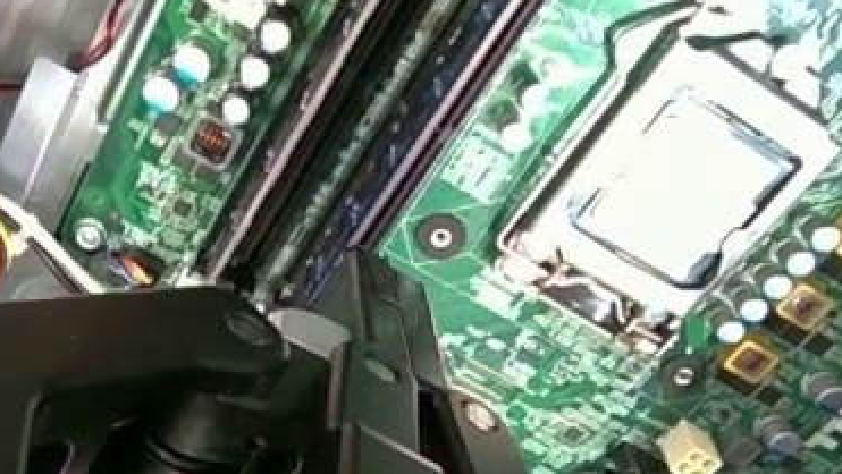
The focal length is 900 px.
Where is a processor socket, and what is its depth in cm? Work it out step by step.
Position in the image: (693, 150)
Edges: (597, 322), (756, 37)
Size in pixels = √((756 − 597)² + (322 − 37)²) = 326 px
Real size ≈ 7.2 cm
Distance from the camera = focal length × real size ÷ size in pixels = 900 × 7.2 ÷ 326 = 19.9 cm
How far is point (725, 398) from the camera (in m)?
0.235
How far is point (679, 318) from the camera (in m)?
0.219
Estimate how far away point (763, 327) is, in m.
0.221
